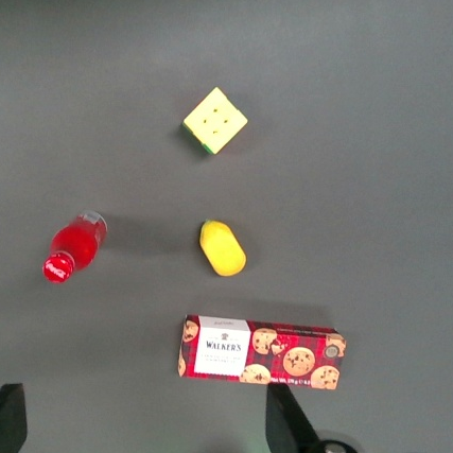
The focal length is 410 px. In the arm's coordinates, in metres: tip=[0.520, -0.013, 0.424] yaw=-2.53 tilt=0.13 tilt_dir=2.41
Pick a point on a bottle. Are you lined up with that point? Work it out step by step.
Bottle: at (73, 247)
Going straight down, the gripper lands at: (152, 210)
Error right in the picture ≈ -0.086 m
Error up in the picture ≈ -0.018 m
Picture right, in the arm's axes = (cos(yaw), sin(yaw)) = (cos(-2.53), sin(-2.53)) = (-0.819, -0.574)
Picture up, in the arm's axes = (-sin(yaw), cos(yaw)) = (0.574, -0.819)
Move = error right · picture right + error up · picture up = -0.086 · (-0.819, -0.574) + (-0.018) · (0.574, -0.819) = (0.060, 0.064) m
New position = tip + move = (0.520, -0.013) + (0.060, 0.064) = (0.580, 0.051) m
Length of the move = √(0.060² + 0.064²) = 0.088 m
Lined up (within 0.02 m)? 0.088 ≥ 0.02, so no
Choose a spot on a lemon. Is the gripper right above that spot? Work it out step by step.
Lemon: at (222, 249)
Going straight down, the gripper lands at: (152, 210)
Error right in the picture ≈ 0.092 m
Error up in the picture ≈ -0.048 m
Picture right, in the arm's axes = (cos(yaw), sin(yaw)) = (cos(-2.53), sin(-2.53)) = (-0.819, -0.574)
Picture up, in the arm's axes = (-sin(yaw), cos(yaw)) = (0.574, -0.819)
Move = error right · picture right + error up · picture up = 0.092 · (-0.819, -0.574) + (-0.048) · (0.574, -0.819) = (-0.103, -0.013) m
New position = tip + move = (0.520, -0.013) + (-0.103, -0.013) = (0.417, -0.026) m
Length of the move = √((-0.103)² + (-0.013)²) = 0.104 m
Lined up (within 0.02 m)? 0.104 ≥ 0.02, so no
